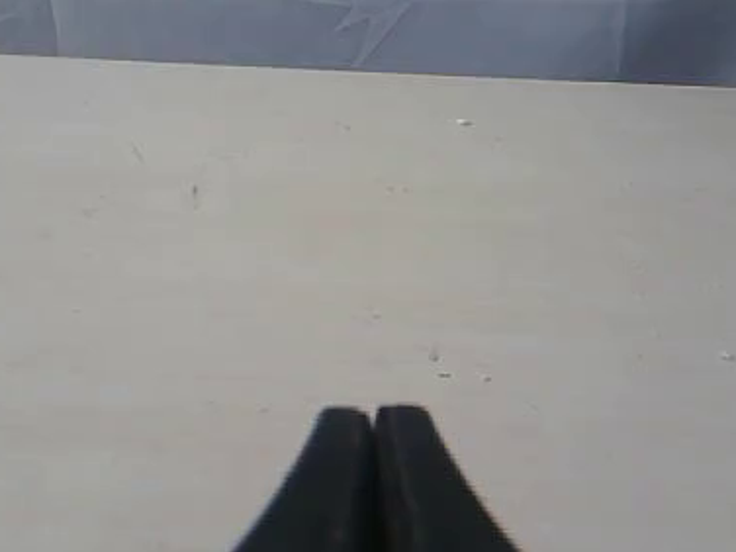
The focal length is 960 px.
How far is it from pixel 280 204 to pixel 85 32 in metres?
0.33

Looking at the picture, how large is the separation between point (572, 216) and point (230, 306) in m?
0.20

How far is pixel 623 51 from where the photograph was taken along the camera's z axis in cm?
73.3

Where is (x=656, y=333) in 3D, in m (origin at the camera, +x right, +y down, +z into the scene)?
(0.131, 0.026, 0.440)

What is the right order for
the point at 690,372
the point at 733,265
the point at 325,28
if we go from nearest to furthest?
the point at 690,372 < the point at 733,265 < the point at 325,28

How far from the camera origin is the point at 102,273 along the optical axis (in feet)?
1.51

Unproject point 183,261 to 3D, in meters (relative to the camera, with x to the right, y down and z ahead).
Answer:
(-0.090, -0.007, 0.470)

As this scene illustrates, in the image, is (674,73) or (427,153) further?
(674,73)

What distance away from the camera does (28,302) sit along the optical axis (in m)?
0.44

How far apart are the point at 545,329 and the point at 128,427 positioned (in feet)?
0.61

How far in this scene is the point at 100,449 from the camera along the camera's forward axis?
36.9 centimetres

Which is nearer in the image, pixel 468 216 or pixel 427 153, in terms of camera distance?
pixel 468 216

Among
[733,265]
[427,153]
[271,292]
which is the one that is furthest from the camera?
[427,153]

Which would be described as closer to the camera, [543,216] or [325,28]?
[543,216]

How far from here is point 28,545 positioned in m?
0.33

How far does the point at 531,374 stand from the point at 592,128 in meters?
0.25

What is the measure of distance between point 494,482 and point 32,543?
6.42 inches

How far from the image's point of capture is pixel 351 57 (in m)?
0.75

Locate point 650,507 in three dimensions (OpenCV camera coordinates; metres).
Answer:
(0.103, 0.084, 0.357)

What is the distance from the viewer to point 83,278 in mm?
457

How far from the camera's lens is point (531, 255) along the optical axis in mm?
488

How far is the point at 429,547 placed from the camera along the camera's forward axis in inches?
3.36

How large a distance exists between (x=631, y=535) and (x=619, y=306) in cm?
13.6
